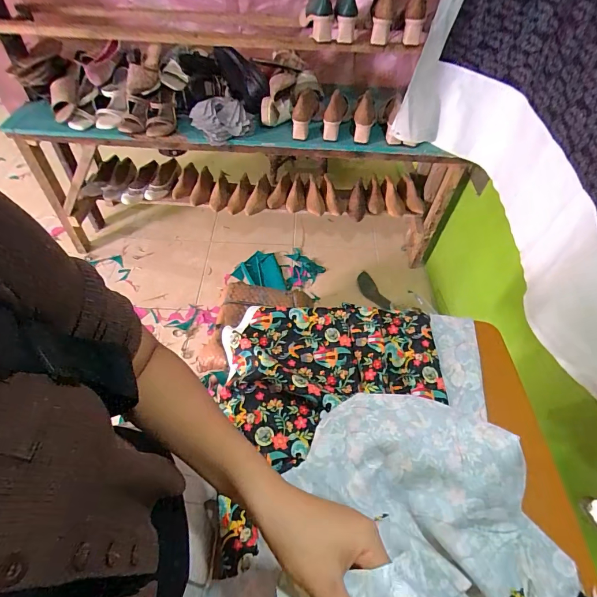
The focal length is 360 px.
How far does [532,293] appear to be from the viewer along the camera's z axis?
0.80m

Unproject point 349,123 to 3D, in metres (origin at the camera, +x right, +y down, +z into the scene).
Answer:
(0.183, -0.627, 1.286)

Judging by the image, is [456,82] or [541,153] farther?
[456,82]

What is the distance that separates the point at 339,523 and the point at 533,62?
3.819 feet

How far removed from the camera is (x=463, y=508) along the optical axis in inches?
17.09

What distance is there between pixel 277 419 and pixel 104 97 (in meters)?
1.20

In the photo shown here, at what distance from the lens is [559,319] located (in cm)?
74.4

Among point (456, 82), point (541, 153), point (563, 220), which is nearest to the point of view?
point (563, 220)

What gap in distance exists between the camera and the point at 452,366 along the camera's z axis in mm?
613

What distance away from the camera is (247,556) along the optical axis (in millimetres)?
440

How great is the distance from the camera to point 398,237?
5.499 feet

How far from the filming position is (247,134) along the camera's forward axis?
1.15m

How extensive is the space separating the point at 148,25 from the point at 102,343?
123.8 cm

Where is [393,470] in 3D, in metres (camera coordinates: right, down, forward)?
(0.123, 0.223, 0.466)

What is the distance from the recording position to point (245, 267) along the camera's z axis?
1609mm

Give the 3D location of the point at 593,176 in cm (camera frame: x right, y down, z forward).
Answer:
(57.4, -23.7, 69.9)

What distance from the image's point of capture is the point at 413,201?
147.3 centimetres

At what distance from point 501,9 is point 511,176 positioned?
0.42 meters

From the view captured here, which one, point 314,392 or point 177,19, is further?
point 177,19

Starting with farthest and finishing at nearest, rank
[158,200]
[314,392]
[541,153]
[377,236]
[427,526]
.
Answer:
[377,236] > [158,200] > [541,153] > [314,392] > [427,526]

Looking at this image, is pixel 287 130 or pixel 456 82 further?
pixel 287 130

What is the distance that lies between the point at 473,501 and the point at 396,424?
120 millimetres

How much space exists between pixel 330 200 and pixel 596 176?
3.059 ft
